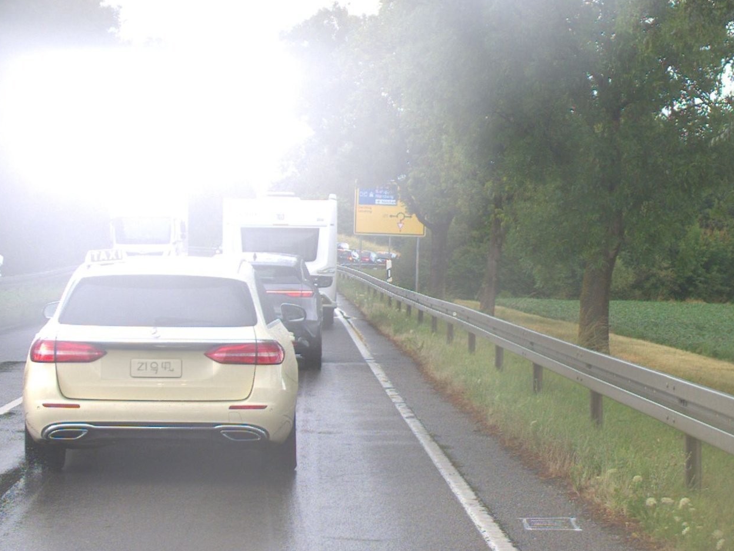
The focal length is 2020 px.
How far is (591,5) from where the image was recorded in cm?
3310

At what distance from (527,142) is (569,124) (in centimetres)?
208

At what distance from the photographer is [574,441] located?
1476 centimetres

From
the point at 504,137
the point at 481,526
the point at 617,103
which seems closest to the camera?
the point at 481,526

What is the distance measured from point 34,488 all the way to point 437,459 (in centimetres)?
341

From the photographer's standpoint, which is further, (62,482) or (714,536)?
(62,482)

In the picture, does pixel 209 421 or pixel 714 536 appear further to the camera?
pixel 209 421

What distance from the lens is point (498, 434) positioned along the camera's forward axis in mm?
16738

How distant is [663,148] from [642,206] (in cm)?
121

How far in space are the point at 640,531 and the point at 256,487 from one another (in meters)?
2.92

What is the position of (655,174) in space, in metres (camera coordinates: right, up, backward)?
(4.86, 1.69, -34.04)

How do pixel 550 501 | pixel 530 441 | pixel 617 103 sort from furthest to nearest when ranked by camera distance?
1. pixel 617 103
2. pixel 530 441
3. pixel 550 501

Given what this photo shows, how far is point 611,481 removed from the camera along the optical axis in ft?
41.0

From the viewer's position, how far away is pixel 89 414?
12545 millimetres

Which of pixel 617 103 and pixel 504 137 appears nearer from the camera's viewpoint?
pixel 617 103

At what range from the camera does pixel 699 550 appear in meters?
9.66

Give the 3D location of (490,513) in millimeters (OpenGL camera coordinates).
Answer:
(710, -1363, -11650)

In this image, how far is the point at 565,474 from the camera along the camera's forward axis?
13.5m

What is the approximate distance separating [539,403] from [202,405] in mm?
6097

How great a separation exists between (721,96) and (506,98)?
11.9ft

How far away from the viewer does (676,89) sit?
32807 mm

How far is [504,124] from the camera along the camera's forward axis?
36992 mm

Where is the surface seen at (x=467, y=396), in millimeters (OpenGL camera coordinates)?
(1029, -1229, -20646)
